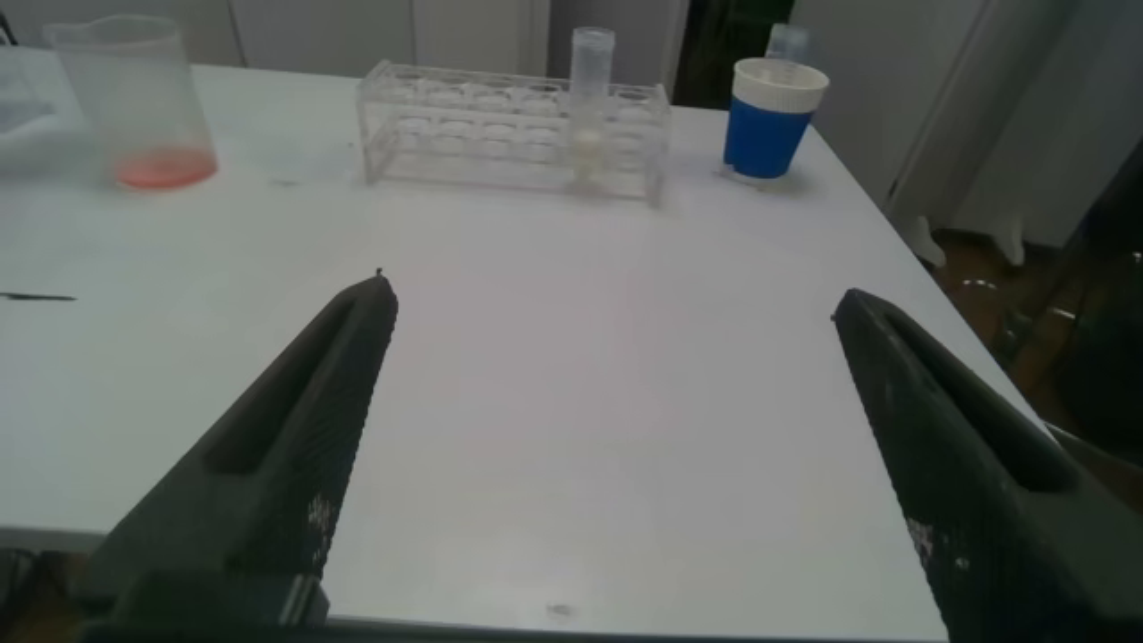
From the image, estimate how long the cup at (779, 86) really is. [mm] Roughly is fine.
In real life, the cup at (779, 86) is about 100 mm long.
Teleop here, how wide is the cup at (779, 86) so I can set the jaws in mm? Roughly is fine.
The width of the cup at (779, 86) is 62 mm.
